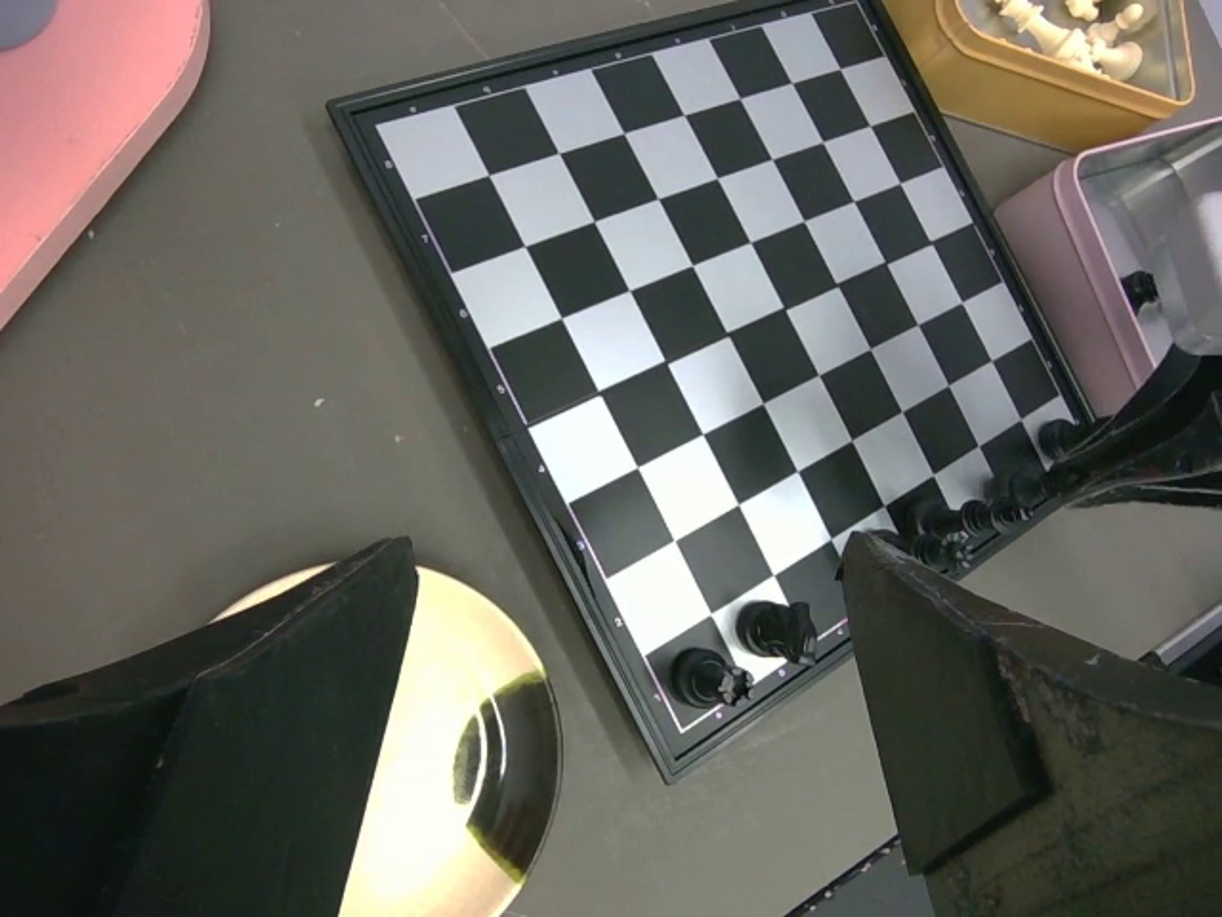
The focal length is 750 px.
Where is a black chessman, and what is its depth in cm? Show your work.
Position in the image: (707, 682)
Opposite edges: (712, 650), (712, 707)
Apparent size = 707 - 650 = 57 px
True size ~ 2.3 cm
Depth = focal length * true size / apparent size = 750 * 2.3 / 57 = 30.3 cm
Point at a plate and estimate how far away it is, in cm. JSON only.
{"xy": [464, 791], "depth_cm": 29.1}
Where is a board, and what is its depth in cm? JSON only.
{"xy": [711, 266], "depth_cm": 35.5}
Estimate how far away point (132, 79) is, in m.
0.281
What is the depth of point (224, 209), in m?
0.306
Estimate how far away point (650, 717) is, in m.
0.304
